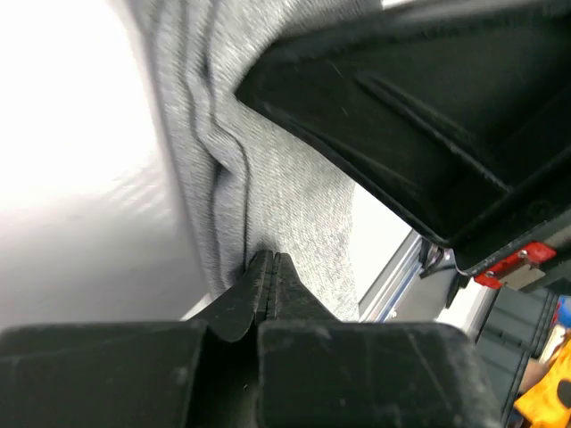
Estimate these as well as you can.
Comparing point (535,152) and point (516,344), the more distant object is point (516,344).
Compared with point (286,403), point (251,147) is farther from the lens by 7.8 cm.
Of point (495,39) and point (452,405), the camera is farther from point (495,39).
The picture puts point (471,202) at a depth of 9.6 cm.
